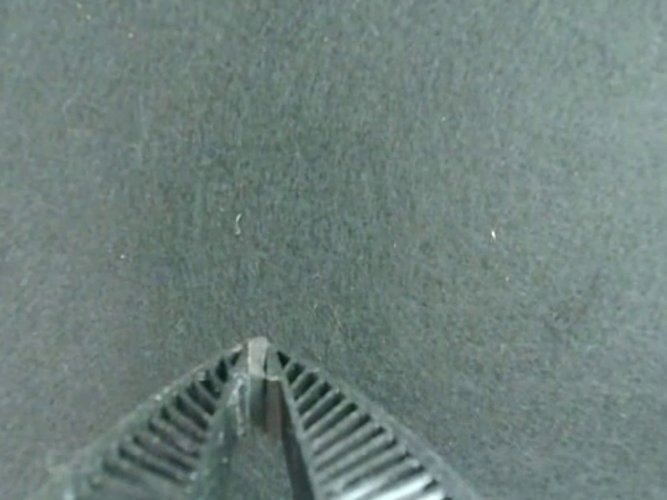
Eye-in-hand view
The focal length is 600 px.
the point at (426, 496) depth value (centimeters): 8.3
the point at (367, 415) or the point at (231, 182) farther away: point at (231, 182)
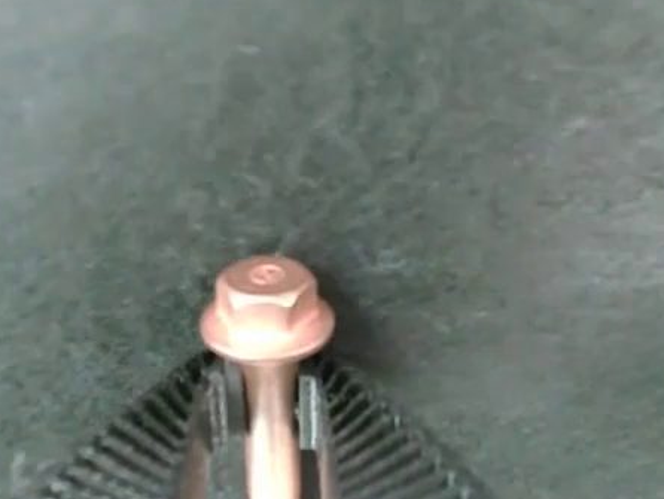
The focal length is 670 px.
the point at (483, 227) depth value (centimeters): 11.6
the point at (428, 392) or the point at (512, 93) farther away: point at (428, 392)
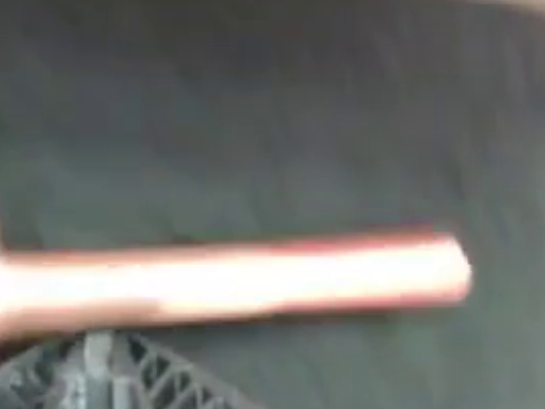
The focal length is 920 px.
the point at (202, 320) depth value (centimeters): 12.6
the point at (442, 336) or the point at (163, 369) farther away: point at (442, 336)
